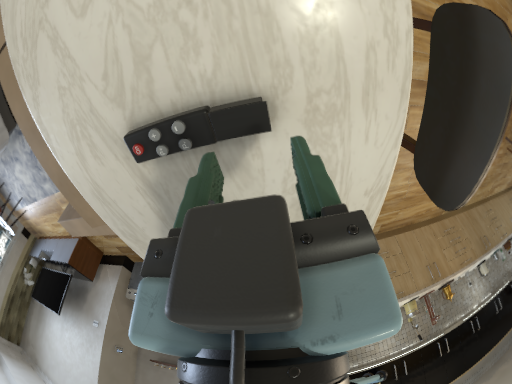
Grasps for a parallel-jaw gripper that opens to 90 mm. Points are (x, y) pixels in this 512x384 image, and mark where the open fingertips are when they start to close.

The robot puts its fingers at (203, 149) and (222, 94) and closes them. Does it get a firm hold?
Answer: Yes

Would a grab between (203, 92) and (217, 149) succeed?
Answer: Yes

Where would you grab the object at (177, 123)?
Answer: [[182, 102], [200, 149]]

